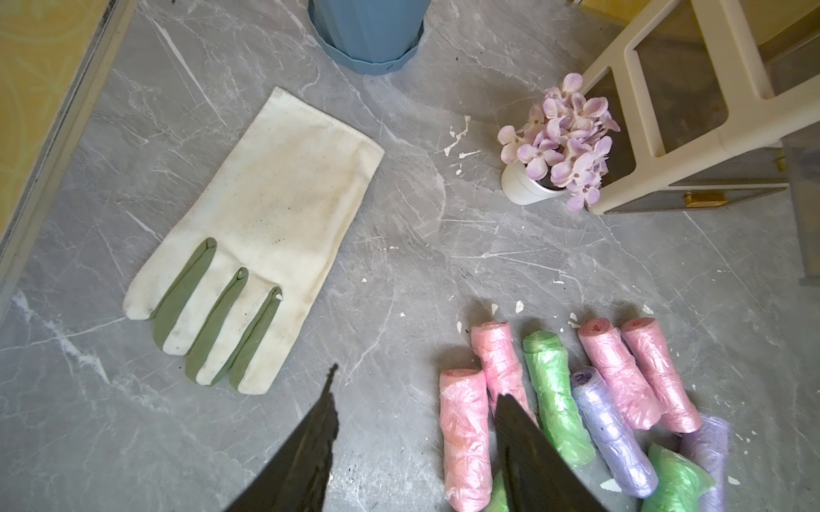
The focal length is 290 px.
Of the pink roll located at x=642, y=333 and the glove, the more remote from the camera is the pink roll.
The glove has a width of 133 mm.
